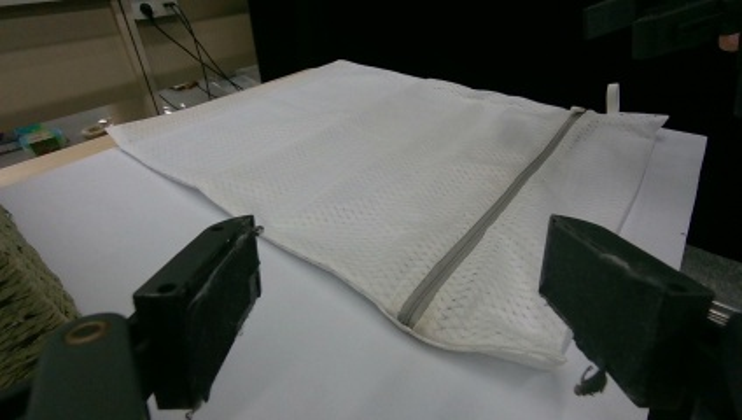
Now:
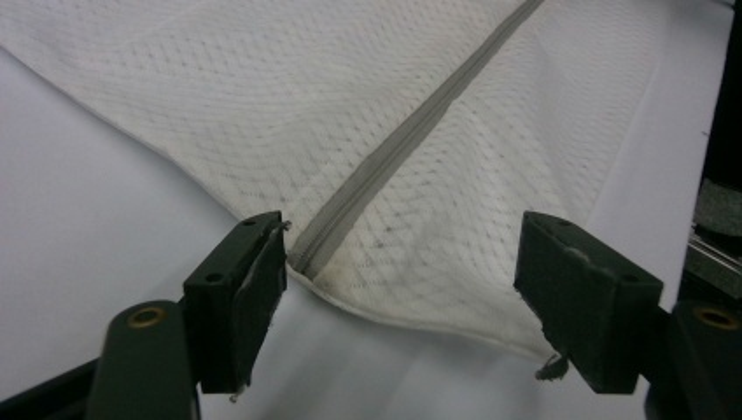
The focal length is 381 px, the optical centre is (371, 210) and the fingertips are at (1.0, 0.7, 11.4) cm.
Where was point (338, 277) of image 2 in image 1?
[427, 325]
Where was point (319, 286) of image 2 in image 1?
[416, 331]
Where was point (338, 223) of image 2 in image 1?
[424, 297]
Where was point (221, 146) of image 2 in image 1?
[354, 261]
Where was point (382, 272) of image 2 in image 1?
[452, 322]
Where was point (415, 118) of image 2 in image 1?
[465, 239]
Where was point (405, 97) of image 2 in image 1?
[457, 227]
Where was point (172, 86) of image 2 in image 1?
[321, 233]
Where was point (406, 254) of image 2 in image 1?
[465, 312]
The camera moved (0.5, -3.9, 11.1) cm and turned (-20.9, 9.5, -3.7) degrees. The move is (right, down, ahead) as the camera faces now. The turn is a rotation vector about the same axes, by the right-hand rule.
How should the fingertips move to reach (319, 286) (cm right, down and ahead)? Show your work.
In image 1: (416, 331)
Lens distortion: small
With the camera's turn undone = (416, 331) rotated by (20.9, -9.5, 3.7) degrees = (348, 188)
Parallax in y = 188 − 286 = -98 px
Pixels from centre = 188 − 210 = -22 px
Depth = (focal length × move down − pixels from centre × move ahead) ÷ parallax = (381 × (-3.9) − (-22) × 11.1) ÷ (-98) = (-1485.9 − (-244.2)) ÷ (-98) = -1241.7 ÷ (-98) = 12.7 cm
Right of the camera = (x − centre x) × depth ÷ focal length = (319 − 371) × 12.7 ÷ 381 = -1.7 cm
Down from the camera = (y − centre y) × depth ÷ focal length = (286 − 210) × 12.7 ÷ 381 = 2.5 cm
From the fingertips = (right, down, depth) − fingertips = (-1.7, 2.5, 12.7) − (1.0, 0.7, 11.4) = (-2.7, 1.8, 1.3) cm
Between the fingers? no
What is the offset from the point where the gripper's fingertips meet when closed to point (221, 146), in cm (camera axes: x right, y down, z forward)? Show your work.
In image 1: (354, 261)
Lens distortion: small
With the camera's turn undone = (354, 261) rotated by (20.9, -9.5, 3.7) degrees = (289, 116)
Parallax in x = 289 − 221 = 68 px
Pixels from centre = 289 − 371 = -82 px
Depth = (focal length × move right − pixels from centre × move ahead) ÷ parallax = (381 × 0.5 − (-82) × 11.1) ÷ 68 = (190.5 − (-910.2)) ÷ 68 = 1100.7 ÷ 68 = 16.2 cm
Right of the camera = (x − centre x) × depth ÷ focal length = (221 − 371) × 16.2 ÷ 381 = -6.4 cm
Down from the camera = (y − centre y) × depth ÷ focal length = (146 − 210) × 16.2 ÷ 381 = -2.7 cm
From the fingertips = (right, down, depth) − fingertips = (-6.4, -2.7, 16.2) − (1.0, 0.7, 11.4) = (-7.4, -3.4, 4.8) cm
Between the fingers? no
